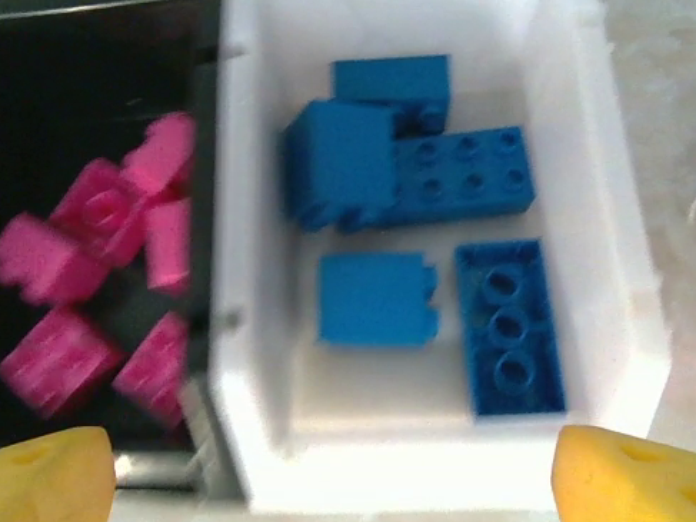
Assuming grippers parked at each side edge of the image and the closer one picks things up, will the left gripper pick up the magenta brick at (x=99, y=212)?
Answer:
Yes.
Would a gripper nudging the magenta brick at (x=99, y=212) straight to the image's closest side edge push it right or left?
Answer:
Left.
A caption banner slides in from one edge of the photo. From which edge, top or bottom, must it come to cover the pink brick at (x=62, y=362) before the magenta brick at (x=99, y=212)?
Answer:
Bottom.
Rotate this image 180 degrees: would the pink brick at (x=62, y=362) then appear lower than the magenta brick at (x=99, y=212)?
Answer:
No.
